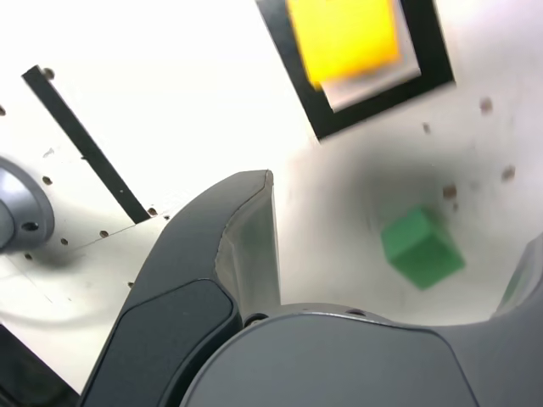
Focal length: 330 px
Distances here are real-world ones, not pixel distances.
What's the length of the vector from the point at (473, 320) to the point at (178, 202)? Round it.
29 cm
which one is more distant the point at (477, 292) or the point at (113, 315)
the point at (113, 315)
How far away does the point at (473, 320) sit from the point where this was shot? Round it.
31 cm
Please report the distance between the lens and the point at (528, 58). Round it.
20 cm
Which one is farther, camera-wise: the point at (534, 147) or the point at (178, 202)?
the point at (178, 202)
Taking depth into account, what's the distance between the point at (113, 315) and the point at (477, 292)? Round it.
38 cm
